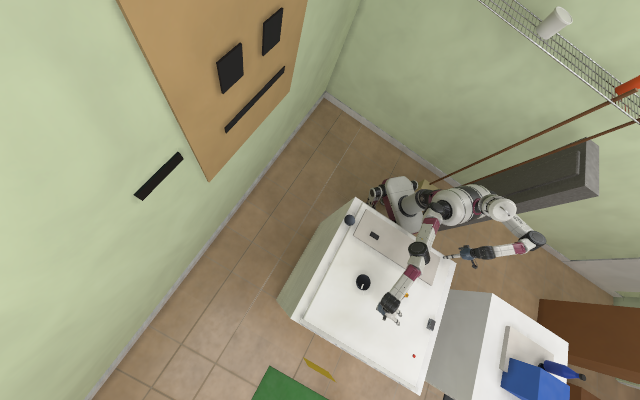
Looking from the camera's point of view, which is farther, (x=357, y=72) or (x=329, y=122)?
(x=329, y=122)

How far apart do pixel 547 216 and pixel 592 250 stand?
0.73 metres

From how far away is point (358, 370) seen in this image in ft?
6.56

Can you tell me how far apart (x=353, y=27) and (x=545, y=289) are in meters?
3.74

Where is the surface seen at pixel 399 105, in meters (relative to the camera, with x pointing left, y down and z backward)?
(-0.835, -0.992, -2.391)

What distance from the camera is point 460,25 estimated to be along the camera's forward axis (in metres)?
1.64

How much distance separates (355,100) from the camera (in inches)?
102.87

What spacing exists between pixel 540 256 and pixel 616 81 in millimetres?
2334

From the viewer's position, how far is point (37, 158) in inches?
17.07

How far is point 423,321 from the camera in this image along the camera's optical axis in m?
1.37

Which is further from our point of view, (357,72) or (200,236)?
(357,72)

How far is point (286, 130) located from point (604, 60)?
223.0cm

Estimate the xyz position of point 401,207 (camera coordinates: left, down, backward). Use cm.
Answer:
(-69.0, 6.4, -192.8)

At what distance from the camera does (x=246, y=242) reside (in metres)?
2.06

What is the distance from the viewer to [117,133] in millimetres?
556

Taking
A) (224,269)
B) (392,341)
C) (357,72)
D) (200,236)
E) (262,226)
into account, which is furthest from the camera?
(357,72)

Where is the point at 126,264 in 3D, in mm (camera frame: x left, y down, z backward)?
(808, 269, -951)

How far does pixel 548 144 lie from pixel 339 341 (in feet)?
7.85

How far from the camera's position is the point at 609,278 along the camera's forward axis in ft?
9.46

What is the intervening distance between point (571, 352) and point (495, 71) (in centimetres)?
281.3

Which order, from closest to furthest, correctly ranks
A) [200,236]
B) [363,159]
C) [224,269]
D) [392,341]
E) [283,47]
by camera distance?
[283,47], [392,341], [200,236], [224,269], [363,159]

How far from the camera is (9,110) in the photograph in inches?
14.17

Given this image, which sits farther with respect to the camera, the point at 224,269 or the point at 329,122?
the point at 329,122
